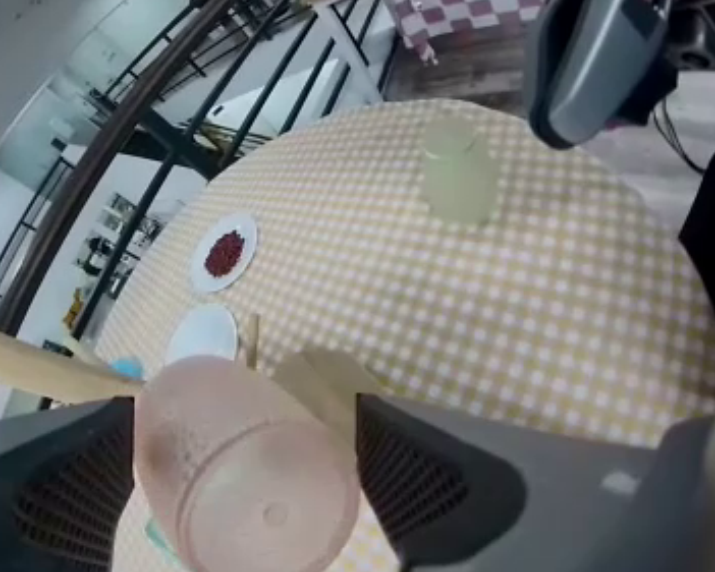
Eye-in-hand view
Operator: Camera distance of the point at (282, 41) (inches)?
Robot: 108.5 inches
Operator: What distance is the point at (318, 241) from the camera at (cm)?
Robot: 42.2 centimetres
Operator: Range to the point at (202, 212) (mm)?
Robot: 579 millimetres
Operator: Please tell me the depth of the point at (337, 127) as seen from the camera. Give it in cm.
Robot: 50.2 centimetres
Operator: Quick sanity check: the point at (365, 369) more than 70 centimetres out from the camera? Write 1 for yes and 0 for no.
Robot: 0
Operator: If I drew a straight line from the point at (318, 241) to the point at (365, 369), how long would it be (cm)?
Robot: 18.7 centimetres
